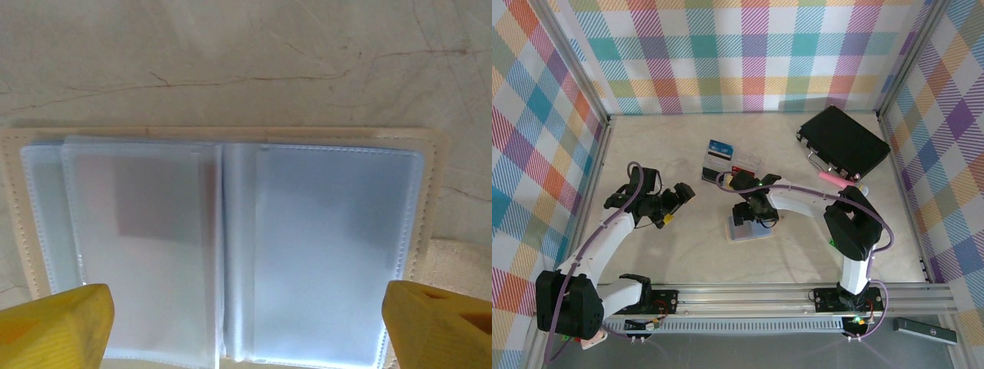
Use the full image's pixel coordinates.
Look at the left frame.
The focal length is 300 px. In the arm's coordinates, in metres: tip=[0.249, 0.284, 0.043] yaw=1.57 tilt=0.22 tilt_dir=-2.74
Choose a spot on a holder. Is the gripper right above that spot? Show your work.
Holder: pixel (230, 246)
Spot straight below the gripper: (252, 262)
Offset right in the picture ~ -0.008 m
Offset up in the picture ~ 0.007 m
Picture right, in the arm's axes = (cos(yaw), sin(yaw)) = (cos(1.57), sin(1.57)) = (0.001, 1.000)
Picture up, in the arm's axes = (-sin(yaw), cos(yaw)) = (-1.000, 0.001)
Move = offset right * picture right + offset up * picture up = -0.008 * (0.001, 1.000) + 0.007 * (-1.000, 0.001) = (-0.007, -0.008) m
Goal = tip + move = (0.249, 0.284) + (-0.007, -0.008) = (0.242, 0.276) m
Distance to move = sqrt((-0.007)**2 + (-0.008)**2) = 0.011 m
Lined up (within 0.02 m)? 0.011 < 0.02, so yes
